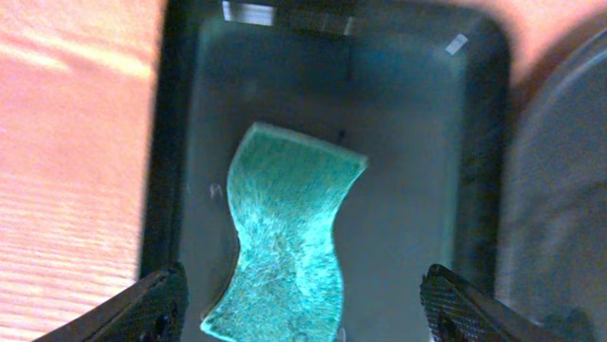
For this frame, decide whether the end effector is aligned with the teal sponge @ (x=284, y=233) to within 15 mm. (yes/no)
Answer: no
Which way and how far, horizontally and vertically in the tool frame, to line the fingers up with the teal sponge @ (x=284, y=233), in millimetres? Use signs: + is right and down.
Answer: -11, 29
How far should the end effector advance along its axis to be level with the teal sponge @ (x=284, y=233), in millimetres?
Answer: 62
